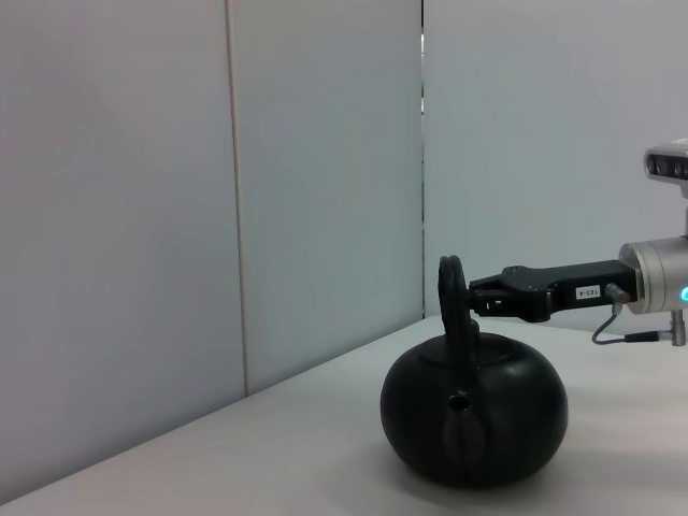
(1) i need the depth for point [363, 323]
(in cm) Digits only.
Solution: 85.9
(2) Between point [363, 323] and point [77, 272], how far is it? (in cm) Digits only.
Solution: 42.6
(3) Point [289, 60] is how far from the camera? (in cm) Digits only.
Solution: 70.2
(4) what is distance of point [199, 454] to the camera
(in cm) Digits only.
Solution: 54.1
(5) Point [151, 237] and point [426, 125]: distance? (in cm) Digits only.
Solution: 52.6
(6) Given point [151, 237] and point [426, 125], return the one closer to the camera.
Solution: point [151, 237]
